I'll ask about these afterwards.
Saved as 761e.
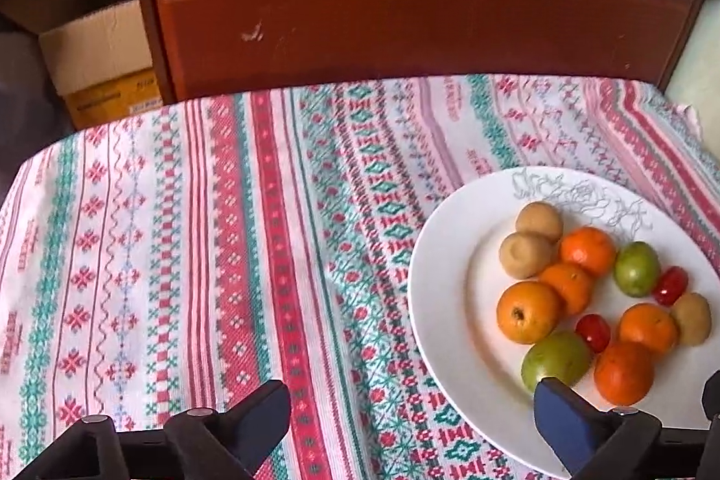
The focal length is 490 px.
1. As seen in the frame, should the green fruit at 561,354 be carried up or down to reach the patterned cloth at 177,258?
Up.
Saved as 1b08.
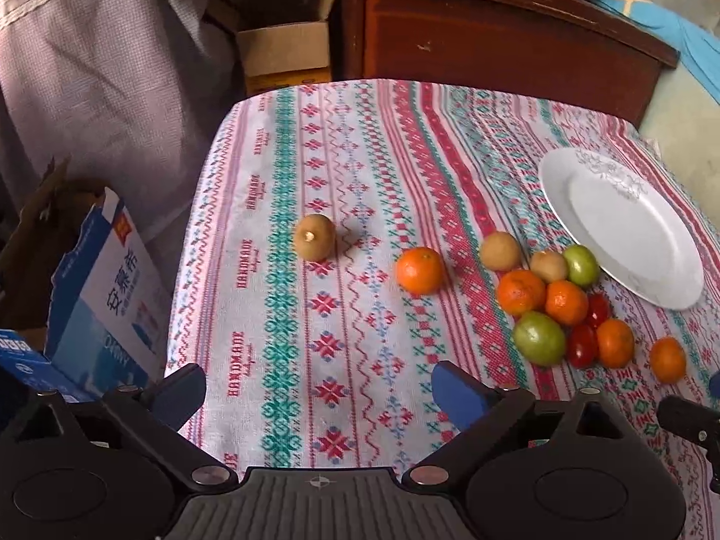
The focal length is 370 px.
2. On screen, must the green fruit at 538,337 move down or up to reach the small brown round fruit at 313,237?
Up.
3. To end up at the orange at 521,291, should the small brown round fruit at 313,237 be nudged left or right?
Right.
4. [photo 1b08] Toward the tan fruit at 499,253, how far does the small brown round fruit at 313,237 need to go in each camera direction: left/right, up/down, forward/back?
Right: 4.8 inches / down: 0.3 inches / back: 0.1 inches.
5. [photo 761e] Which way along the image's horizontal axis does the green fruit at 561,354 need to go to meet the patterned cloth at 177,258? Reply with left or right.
Left.
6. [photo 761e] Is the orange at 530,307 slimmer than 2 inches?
Yes.
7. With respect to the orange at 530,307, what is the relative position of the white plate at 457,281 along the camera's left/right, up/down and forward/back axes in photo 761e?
Left: 1.3 inches / up: 0.5 inches / forward: 1.2 inches.
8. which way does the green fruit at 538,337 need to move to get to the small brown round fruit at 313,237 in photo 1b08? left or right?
Left.
